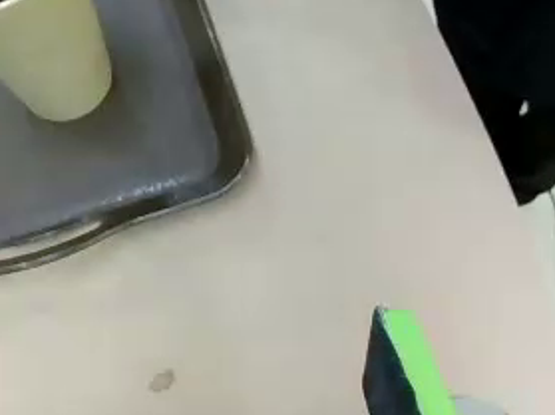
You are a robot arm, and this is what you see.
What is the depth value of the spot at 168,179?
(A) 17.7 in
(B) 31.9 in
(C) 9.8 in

A

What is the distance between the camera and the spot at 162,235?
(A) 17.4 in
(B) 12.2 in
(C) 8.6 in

A

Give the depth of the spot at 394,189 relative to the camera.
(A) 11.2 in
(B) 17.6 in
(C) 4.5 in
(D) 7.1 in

B

